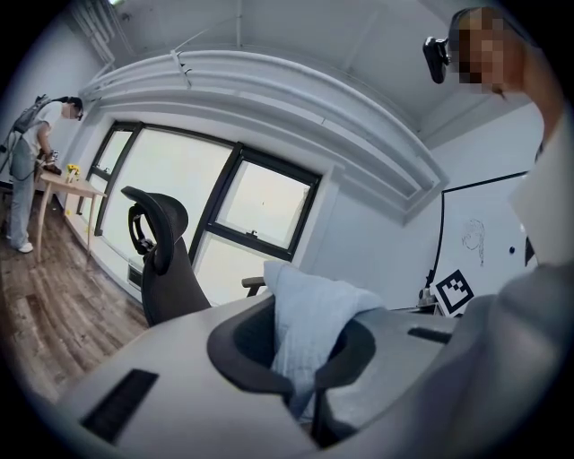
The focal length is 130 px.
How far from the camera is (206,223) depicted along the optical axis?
1.18 metres

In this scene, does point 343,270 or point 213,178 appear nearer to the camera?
point 343,270

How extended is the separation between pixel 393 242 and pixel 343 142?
3.750ft

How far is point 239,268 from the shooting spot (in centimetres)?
127.5

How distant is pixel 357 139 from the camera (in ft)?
3.24

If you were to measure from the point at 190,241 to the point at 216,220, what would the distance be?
34.8 centimetres

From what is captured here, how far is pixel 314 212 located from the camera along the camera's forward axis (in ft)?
3.87

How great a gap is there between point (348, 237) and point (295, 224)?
0.53m

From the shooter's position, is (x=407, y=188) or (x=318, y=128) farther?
(x=407, y=188)

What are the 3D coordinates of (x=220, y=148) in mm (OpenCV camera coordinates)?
(-743, -888, 1304)

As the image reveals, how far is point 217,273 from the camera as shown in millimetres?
1238

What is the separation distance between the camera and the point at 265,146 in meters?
1.22

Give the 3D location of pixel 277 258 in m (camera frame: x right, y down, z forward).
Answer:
(-0.089, 0.302, 1.297)

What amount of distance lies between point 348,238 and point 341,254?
15.8 cm

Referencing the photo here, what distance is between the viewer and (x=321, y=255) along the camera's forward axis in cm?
109.1

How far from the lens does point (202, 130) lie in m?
1.17
